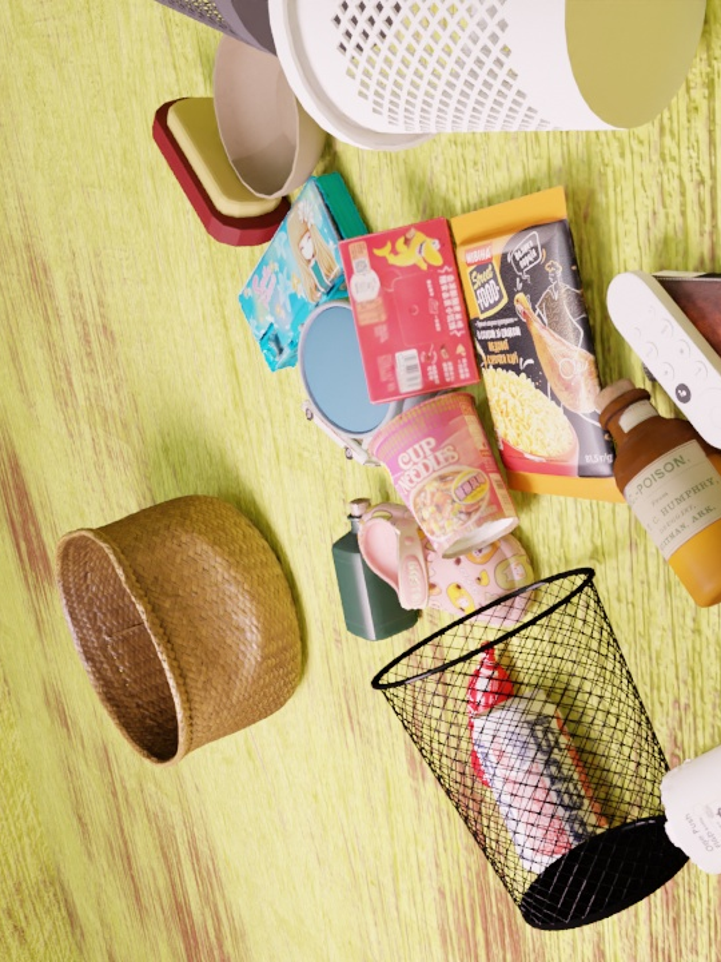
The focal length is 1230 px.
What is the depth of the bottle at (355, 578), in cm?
117.4
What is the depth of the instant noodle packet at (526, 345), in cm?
90.3
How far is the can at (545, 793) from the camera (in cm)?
102.4
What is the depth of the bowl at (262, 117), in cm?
108.4
